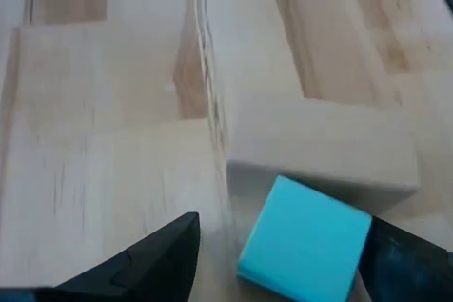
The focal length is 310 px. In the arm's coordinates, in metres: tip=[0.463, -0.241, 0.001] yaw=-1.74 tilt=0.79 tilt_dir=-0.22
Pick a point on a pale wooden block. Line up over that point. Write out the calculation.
Pale wooden block: pixel (326, 151)
Spot straight below the gripper: (279, 228)
Offset right in the image ≈ 0.012 m
Offset up in the image ≈ 0.017 m
Image right, in the arm's axes = (cos(yaw), sin(yaw)) = (cos(-1.74), sin(-1.74)) = (-0.168, -0.986)
Image up, in the arm's axes = (-sin(yaw), cos(yaw)) = (0.986, -0.168)
Move = offset right · image right + offset up · image up = 0.012 · (-0.168, -0.986) + 0.017 · (0.986, -0.168) = (0.015, -0.015) m
Goal = tip + move = (0.463, -0.241) + (0.015, -0.015) = (0.478, -0.256) m
Distance to move = √(0.015² + (-0.015)²) = 0.021 m
Already lined up (within 0.02 m)? 0.021 ≥ 0.02, so no
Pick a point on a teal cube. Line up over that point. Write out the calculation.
Teal cube: pixel (305, 242)
Spot straight below the gripper: (279, 228)
Offset right in the image ≈ 0.003 m
Offset up in the image ≈ -0.011 m
Image right, in the arm's axes = (cos(yaw), sin(yaw)) = (cos(-1.74), sin(-1.74)) = (-0.168, -0.986)
Image up, in the arm's axes = (-sin(yaw), cos(yaw)) = (0.986, -0.168)
Move = offset right · image right + offset up · image up = 0.003 · (-0.168, -0.986) + (-0.011) · (0.986, -0.168) = (-0.011, -0.001) m
Goal = tip + move = (0.463, -0.241) + (-0.011, -0.001) = (0.452, -0.242) m
Distance to move = √((-0.011)² + (-0.001)²) = 0.011 m
Already lined up (within 0.02 m)? 0.011 < 0.02, so yes
